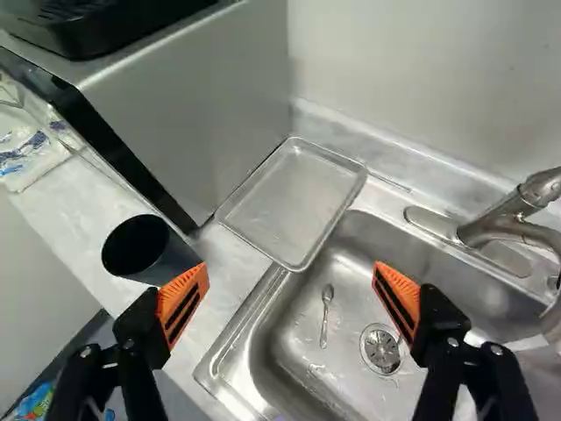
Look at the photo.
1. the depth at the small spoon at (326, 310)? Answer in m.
That's 0.580 metres.
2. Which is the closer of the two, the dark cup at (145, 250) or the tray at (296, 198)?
That would be the dark cup.
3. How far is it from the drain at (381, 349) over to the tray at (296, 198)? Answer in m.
About 0.446 metres, straight-line.
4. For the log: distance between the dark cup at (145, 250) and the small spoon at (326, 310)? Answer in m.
0.459 metres
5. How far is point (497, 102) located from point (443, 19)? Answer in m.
I'd say 0.157 metres.
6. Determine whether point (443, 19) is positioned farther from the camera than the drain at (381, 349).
Nope.
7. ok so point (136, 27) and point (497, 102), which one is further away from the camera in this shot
Point (497, 102), I'd say.
